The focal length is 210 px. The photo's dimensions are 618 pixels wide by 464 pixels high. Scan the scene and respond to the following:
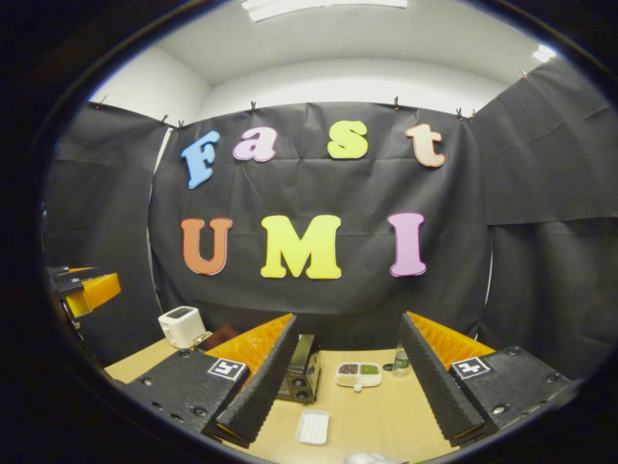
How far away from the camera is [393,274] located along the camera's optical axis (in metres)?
0.782

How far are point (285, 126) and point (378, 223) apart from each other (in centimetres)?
71.9

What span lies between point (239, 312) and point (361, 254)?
625mm

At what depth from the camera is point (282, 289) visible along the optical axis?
0.853 m

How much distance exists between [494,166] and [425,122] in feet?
1.515

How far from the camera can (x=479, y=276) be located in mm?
701

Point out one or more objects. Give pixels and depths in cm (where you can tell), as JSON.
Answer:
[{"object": "white ribbed tray", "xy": [312, 426]}, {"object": "small bottle", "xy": [402, 362], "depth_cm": 48.6}, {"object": "table", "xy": [375, 419]}, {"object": "oven", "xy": [302, 374], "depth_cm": 39.3}, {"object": "white toaster", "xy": [181, 325]}]

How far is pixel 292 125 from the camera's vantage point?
927 millimetres

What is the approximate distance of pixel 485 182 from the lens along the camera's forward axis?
72.6 cm

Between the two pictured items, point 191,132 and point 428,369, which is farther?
point 191,132

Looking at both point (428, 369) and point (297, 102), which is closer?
point (428, 369)

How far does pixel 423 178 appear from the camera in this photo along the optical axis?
80.7 centimetres

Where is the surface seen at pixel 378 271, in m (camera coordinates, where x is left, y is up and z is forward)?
(-0.278, -0.184, 0.795)

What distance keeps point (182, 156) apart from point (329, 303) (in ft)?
3.812

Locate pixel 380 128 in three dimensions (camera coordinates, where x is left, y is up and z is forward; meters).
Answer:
(-0.333, 0.597, 0.877)

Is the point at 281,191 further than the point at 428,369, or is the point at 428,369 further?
the point at 281,191

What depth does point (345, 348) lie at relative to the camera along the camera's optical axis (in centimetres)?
79.0

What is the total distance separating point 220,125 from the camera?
94.4 centimetres
